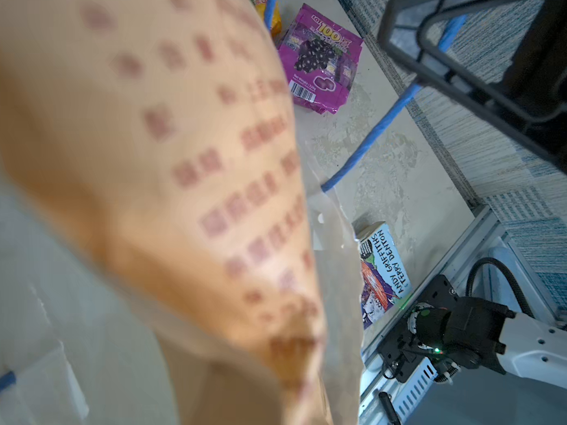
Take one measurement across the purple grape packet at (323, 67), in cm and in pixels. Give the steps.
Actual size: about 14.2 cm
Edges: (281, 41), (352, 85)
Size in pixels = sqrt((352 - 281)^2 + (85 - 41)^2) = 84 px
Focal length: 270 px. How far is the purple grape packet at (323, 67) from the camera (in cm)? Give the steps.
Depth = focal length * actual size / size in pixels = 270 * 14.2 / 84 = 45.6 cm
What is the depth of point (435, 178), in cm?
58.5
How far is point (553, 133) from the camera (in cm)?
10.0
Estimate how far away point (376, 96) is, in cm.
57.4
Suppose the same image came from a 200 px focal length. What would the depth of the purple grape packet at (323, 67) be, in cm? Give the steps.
Depth = focal length * actual size / size in pixels = 200 * 14.2 / 84 = 33.8 cm
